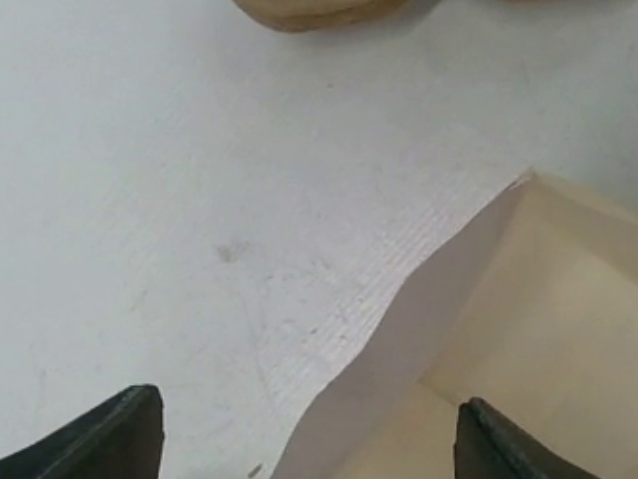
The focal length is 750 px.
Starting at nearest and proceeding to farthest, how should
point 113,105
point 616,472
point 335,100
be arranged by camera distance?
point 616,472
point 335,100
point 113,105

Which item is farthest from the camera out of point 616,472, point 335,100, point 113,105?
point 113,105

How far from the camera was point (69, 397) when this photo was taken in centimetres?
46.3

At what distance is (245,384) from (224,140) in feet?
0.464

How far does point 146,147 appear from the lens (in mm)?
452

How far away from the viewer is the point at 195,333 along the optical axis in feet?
1.453

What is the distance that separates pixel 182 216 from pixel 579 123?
0.225 metres

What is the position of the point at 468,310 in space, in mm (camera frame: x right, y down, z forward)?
(80, 38, 400)

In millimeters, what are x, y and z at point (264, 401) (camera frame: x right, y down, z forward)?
(-32, 95, 431)

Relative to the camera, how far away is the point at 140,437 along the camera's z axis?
0.130m

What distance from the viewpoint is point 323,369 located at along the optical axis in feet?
1.386

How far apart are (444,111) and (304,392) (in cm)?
17.3

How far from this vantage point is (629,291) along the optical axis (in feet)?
1.251

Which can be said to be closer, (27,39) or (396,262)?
(396,262)

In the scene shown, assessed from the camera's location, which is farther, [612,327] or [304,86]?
[304,86]

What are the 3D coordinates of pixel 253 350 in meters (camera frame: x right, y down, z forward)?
(-0.038, 0.065, 0.434)

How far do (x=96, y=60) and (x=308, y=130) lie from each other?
138 mm

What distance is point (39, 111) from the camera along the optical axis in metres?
0.470

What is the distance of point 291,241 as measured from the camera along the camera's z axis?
0.429 meters

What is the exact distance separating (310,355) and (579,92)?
200 mm

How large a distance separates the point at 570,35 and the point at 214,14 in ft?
0.638

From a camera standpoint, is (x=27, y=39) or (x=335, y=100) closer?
(x=335, y=100)

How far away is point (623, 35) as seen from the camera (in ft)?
1.269
